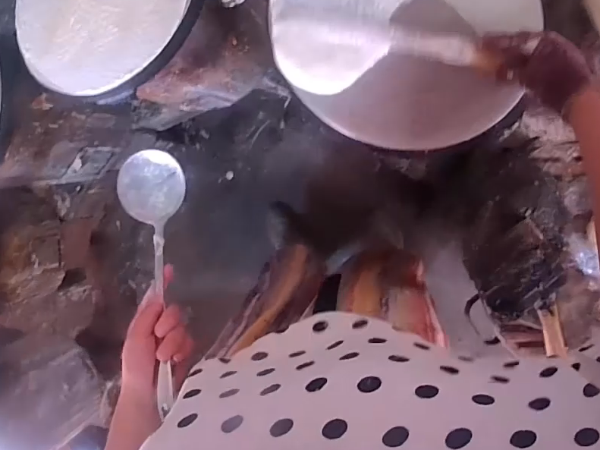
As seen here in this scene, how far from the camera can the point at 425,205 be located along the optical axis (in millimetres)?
1298

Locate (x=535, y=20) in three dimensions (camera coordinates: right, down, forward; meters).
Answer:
(0.317, -0.262, 0.512)

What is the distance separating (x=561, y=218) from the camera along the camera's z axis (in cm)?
61.1

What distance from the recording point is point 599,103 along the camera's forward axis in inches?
15.62

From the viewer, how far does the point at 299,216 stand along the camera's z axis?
142.7cm

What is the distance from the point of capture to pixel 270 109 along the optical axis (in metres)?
1.421

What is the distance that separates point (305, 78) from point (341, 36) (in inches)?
2.91

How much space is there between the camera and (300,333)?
451 millimetres

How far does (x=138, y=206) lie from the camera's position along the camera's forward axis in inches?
23.26

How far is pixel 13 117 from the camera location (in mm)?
744

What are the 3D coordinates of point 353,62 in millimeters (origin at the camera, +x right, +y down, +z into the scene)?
(71, -207, 571)

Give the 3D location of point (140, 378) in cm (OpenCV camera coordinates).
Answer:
(-16.4, 16.3, 44.8)

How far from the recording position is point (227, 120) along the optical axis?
1.476 m
